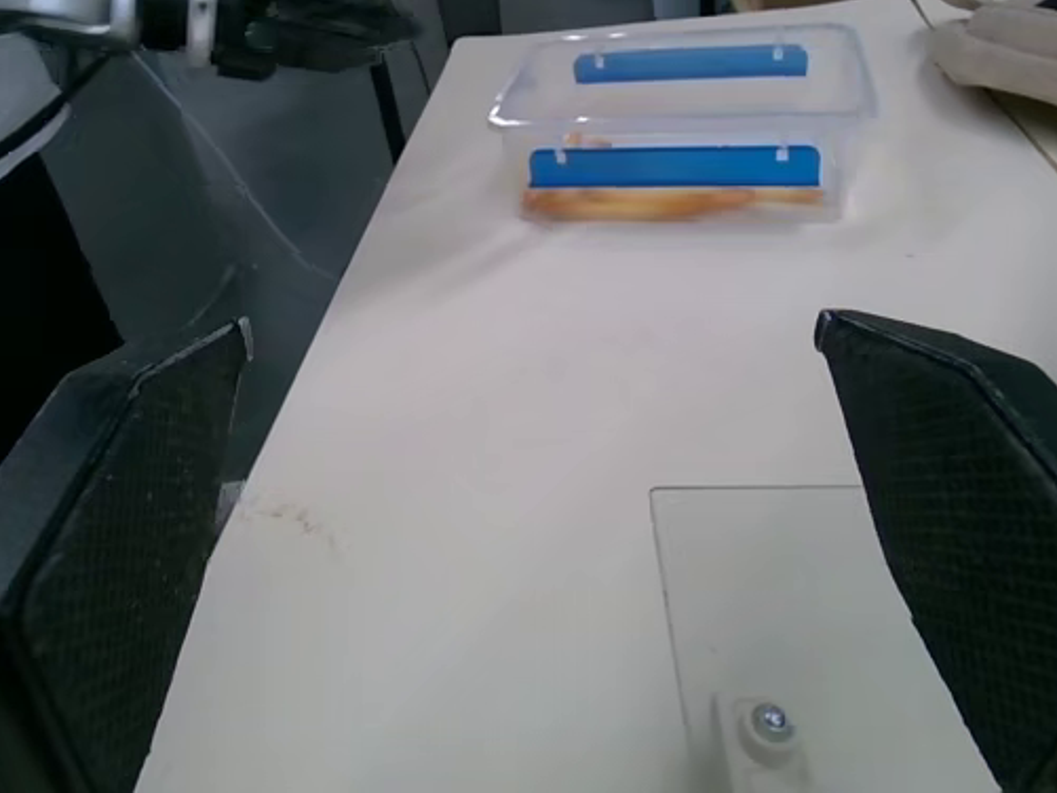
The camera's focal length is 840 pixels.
The real-world width of the food container at 644,123 is close to 179 millimetres.
Relative to the camera, the food container at 644,123 sits at a depth of 404 millimetres.
